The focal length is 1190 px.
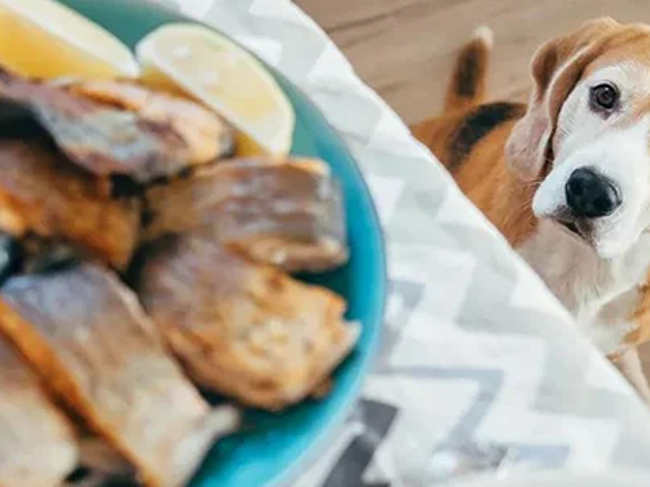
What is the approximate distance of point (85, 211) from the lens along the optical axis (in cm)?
50

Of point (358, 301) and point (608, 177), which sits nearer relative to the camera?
point (358, 301)

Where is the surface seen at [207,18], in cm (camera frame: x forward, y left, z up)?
(78, 8, 15)

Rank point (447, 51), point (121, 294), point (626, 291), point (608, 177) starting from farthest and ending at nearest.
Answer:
1. point (447, 51)
2. point (626, 291)
3. point (608, 177)
4. point (121, 294)

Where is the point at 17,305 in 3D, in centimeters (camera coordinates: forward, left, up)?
(46, 12, -2)

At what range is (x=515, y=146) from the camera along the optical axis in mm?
1043

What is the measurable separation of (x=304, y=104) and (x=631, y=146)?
1.39ft

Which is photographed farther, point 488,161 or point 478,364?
point 488,161

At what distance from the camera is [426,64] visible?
1643 millimetres

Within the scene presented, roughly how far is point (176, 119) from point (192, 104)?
0.02 metres

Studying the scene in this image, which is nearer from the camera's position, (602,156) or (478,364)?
(478,364)

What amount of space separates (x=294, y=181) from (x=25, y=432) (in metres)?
0.17

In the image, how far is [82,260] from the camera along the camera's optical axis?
1.60ft

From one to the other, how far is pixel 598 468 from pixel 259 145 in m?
0.24

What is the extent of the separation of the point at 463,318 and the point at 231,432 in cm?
21

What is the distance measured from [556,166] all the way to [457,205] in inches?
11.4

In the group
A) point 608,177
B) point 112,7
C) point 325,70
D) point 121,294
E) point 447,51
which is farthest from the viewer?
point 447,51

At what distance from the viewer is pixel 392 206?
2.31 ft

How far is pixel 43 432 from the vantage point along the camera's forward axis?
449 mm

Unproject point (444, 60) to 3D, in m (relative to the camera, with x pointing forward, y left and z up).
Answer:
(1.65, -0.17, 0.25)

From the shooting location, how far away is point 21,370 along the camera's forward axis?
0.46 m

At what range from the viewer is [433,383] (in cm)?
63

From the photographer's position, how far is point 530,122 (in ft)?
3.37
